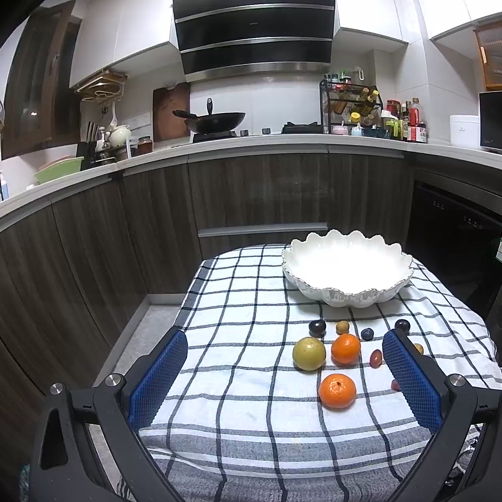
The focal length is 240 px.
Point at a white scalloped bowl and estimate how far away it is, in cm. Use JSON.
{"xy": [336, 269], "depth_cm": 56.5}
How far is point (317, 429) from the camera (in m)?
0.23
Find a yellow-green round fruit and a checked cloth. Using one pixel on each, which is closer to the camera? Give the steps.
Yellow-green round fruit: pixel (307, 353), depth ~ 30.2 cm
Checked cloth: pixel (241, 426), depth ~ 23.5 cm
Comparison: 23.5 < 30.2
Closer: checked cloth
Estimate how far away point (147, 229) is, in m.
1.00
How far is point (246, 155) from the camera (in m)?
0.89
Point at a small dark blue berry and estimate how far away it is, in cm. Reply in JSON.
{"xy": [368, 333], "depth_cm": 35.9}
